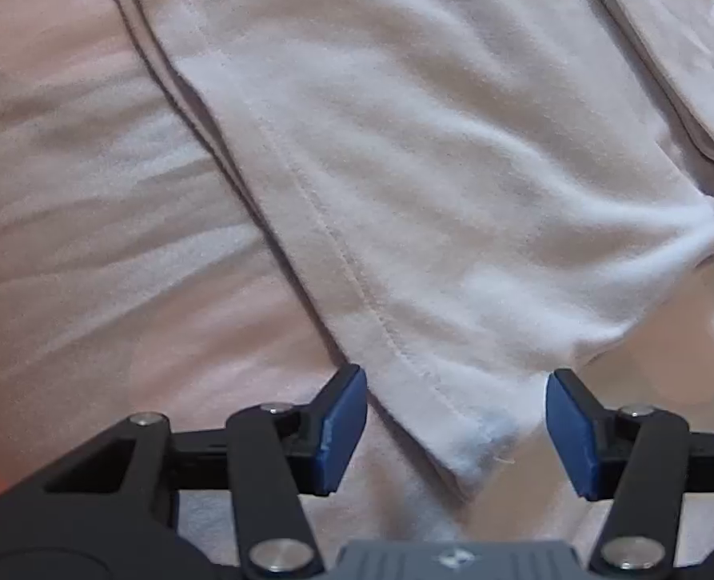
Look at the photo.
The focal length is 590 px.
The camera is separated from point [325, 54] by 21 cm.
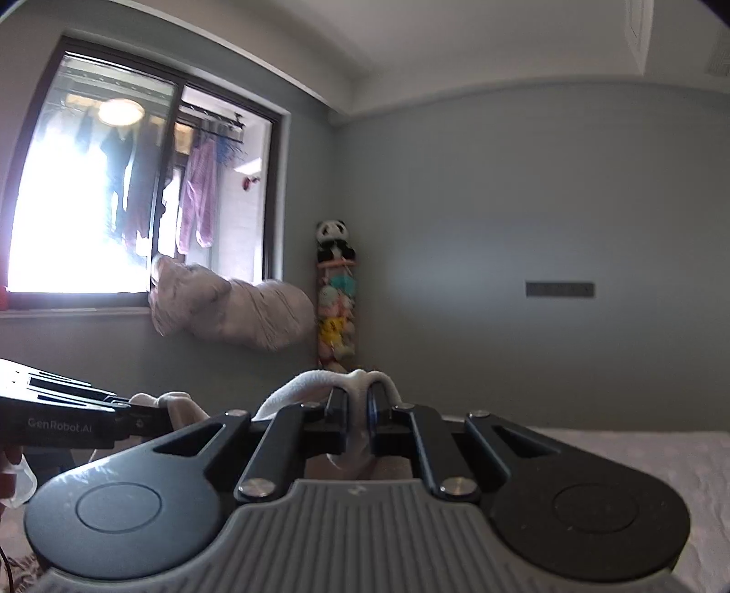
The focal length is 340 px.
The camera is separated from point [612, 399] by 155 cm.
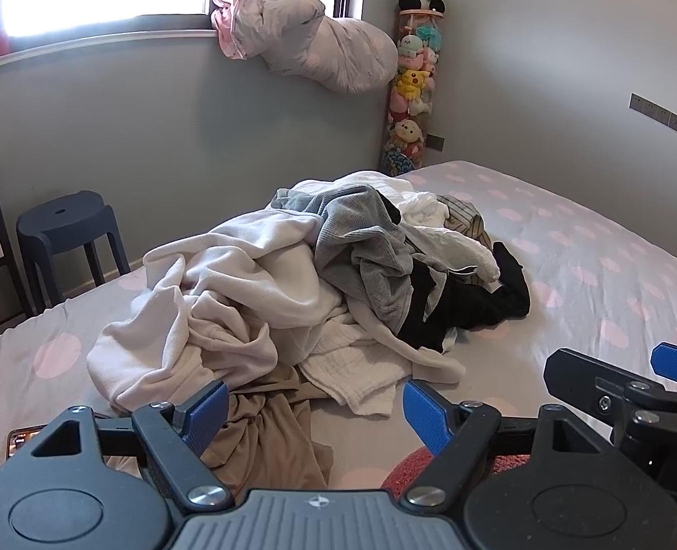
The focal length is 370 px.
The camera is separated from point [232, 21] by 107 cm.
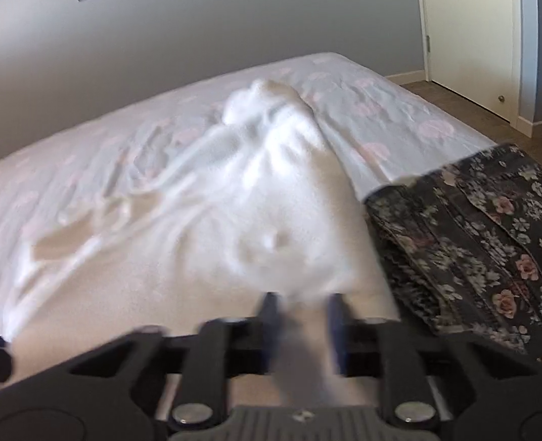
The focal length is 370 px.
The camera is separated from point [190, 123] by 97 cm.
